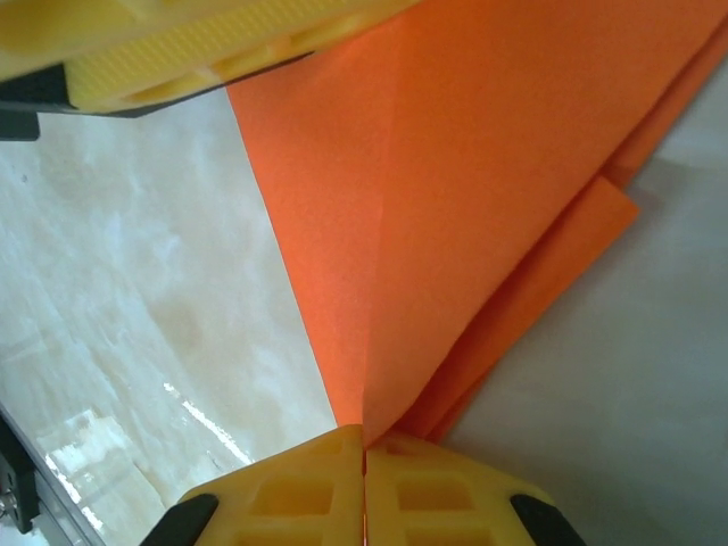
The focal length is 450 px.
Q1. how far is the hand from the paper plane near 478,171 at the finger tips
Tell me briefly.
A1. From the end effector fingertips to the paper plane near 478,171 it is 60 mm.

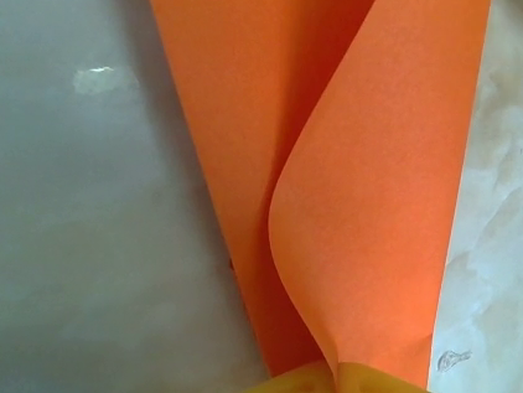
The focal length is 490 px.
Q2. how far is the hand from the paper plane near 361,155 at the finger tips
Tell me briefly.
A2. From the end effector fingertips to the paper plane near 361,155 it is 44 mm.

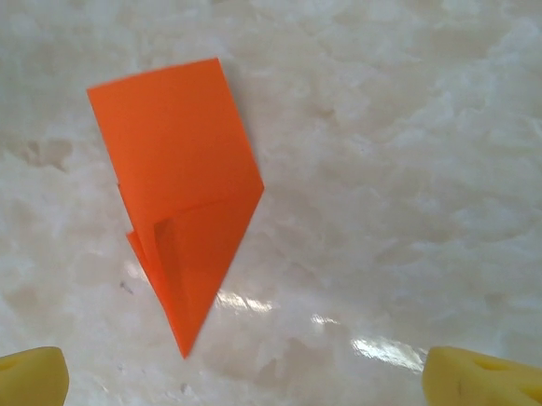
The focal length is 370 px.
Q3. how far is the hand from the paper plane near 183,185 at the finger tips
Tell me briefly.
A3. From the end effector fingertips to the paper plane near 183,185 it is 165 mm.

